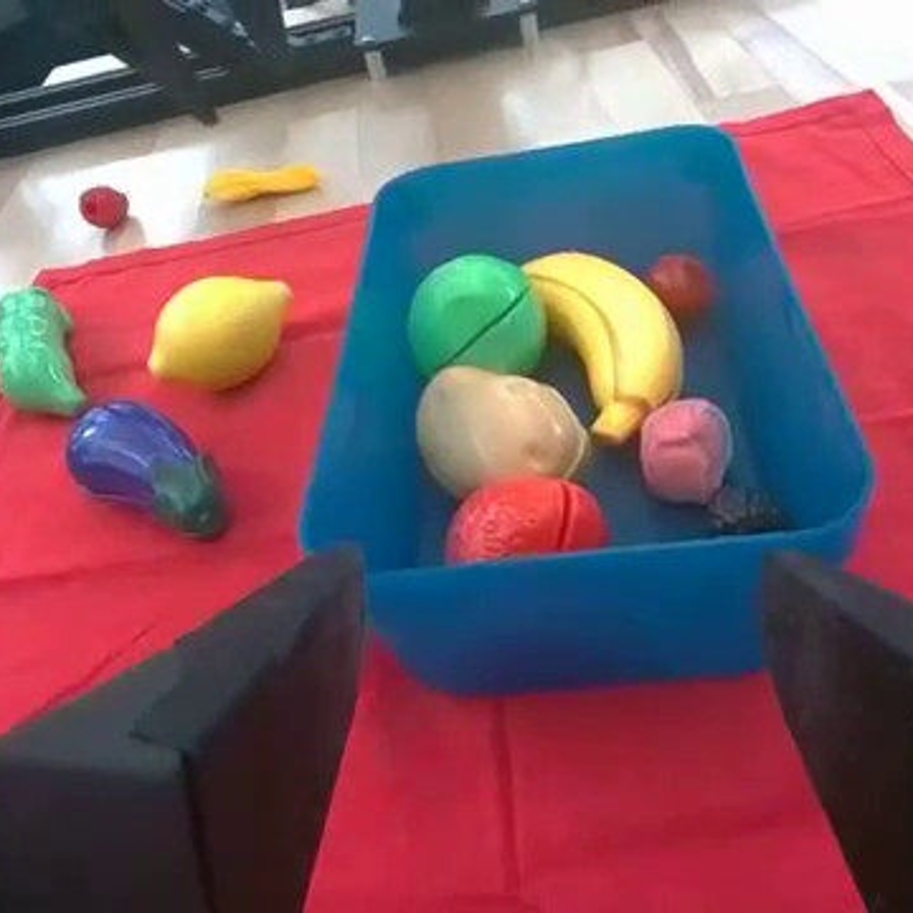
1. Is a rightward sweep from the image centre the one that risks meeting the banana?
yes
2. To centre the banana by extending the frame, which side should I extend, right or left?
right
